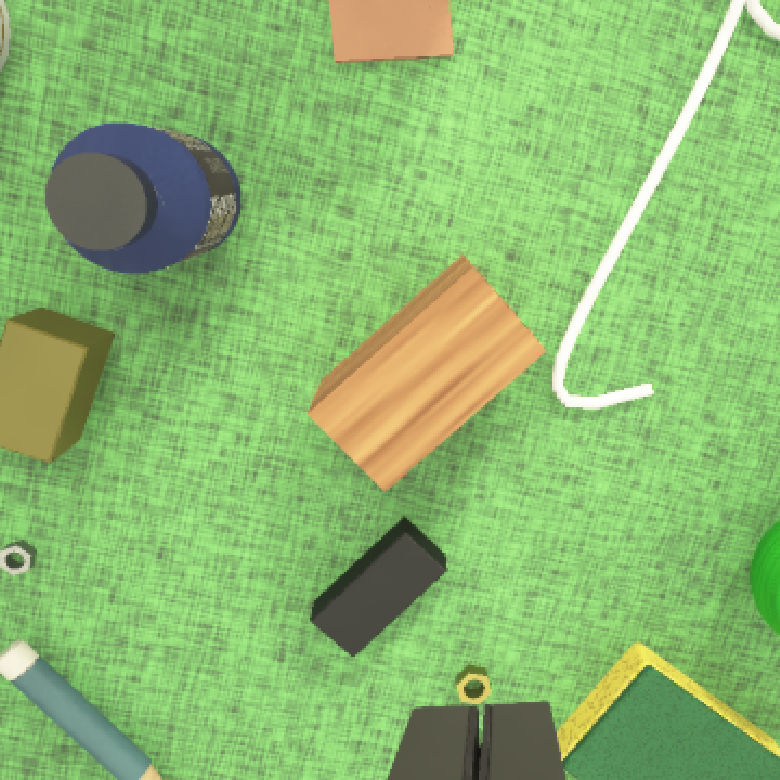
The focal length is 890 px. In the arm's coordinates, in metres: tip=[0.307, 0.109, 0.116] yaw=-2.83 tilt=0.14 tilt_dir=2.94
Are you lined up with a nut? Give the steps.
Nut: at (477, 692)
Spot straight below the gripper: (438, 414)
Gap right in the picture ≈ 0.010 m
Gap up in the picture ≈ -0.161 m
Picture right, in the arm's axes = (cos(yaw), sin(yaw)) = (cos(-2.83), sin(-2.83)) = (-0.952, -0.307)
Picture up, in the arm's axes = (-sin(yaw), cos(yaw)) = (0.307, -0.952)
Move = gap right × picture right + gap up × picture up = 0.010 × (-0.952, -0.307) + (-0.161) × (0.307, -0.952) = (-0.059, 0.150) m
New position = tip + move = (0.307, 0.109) + (-0.059, 0.150) = (0.248, 0.259) m
Length of the move = √((-0.059)² + 0.150²) = 0.161 m
Lined up (within 0.02 m)? 0.161 ≥ 0.02, so no
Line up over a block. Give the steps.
Block: at (423, 373)
Spot straight below the gripper: (438, 414)
Gap right in the picture ≈ -0.004 m
Gap up in the picture ≈ 0.017 m
Picture right, in the arm's axes = (cos(yaw), sin(yaw)) = (cos(-2.83), sin(-2.83)) = (-0.952, -0.307)
Picture up, in the arm's axes = (-sin(yaw), cos(yaw)) = (0.307, -0.952)
Move = gap right × picture right + gap up × picture up = -0.004 × (-0.952, -0.307) + 0.017 × (0.307, -0.952) = (0.009, -0.015) m
New position = tip + move = (0.307, 0.109) + (0.009, -0.015) = (0.316, 0.094) m
Length of the move = √(0.009² + (-0.015)²) = 0.017 m
Lined up before the move (within 0.02 m)? 0.017 < 0.02, so yes
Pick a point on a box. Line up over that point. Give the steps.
Box: at (378, 588)
Spot straight below the gripper: (438, 414)
Gap right in the picture ≈ -0.032 m
Gap up in the picture ≈ -0.090 m
Picture right, in the arm's axes = (cos(yaw), sin(yaw)) = (cos(-2.83), sin(-2.83)) = (-0.952, -0.307)
Picture up, in the arm's axes = (-sin(yaw), cos(yaw)) = (0.307, -0.952)
Move = gap right × picture right + gap up × picture up = -0.032 × (-0.952, -0.307) + (-0.090) × (0.307, -0.952) = (0.003, 0.096) m
New position = tip + move = (0.307, 0.109) + (0.003, 0.096) = (0.310, 0.205) m
Length of the move = √(0.003² + 0.096²) = 0.096 m
Lined up before the move (within 0.02 m)? 0.096 ≥ 0.02, so no
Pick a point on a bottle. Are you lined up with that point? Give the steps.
Bottle: at (141, 196)
Spot straight below the gripper: (438, 414)
Gap right in the picture ≈ -0.088 m
Gap up in the picture ≈ 0.090 m
Picture right, in the arm's axes = (cos(yaw), sin(yaw)) = (cos(-2.83), sin(-2.83)) = (-0.952, -0.307)
Picture up, in the arm's axes = (-sin(yaw), cos(yaw)) = (0.307, -0.952)
Move = gap right × picture right + gap up × picture up = -0.088 × (-0.952, -0.307) + 0.090 × (0.307, -0.952) = (0.111, -0.059) m
New position = tip + move = (0.307, 0.109) + (0.111, -0.059) = (0.418, 0.050) m
Length of the move = √(0.111² + (-0.059)²) = 0.126 m
Lined up (within 0.02 m)? 0.126 ≥ 0.02, so no
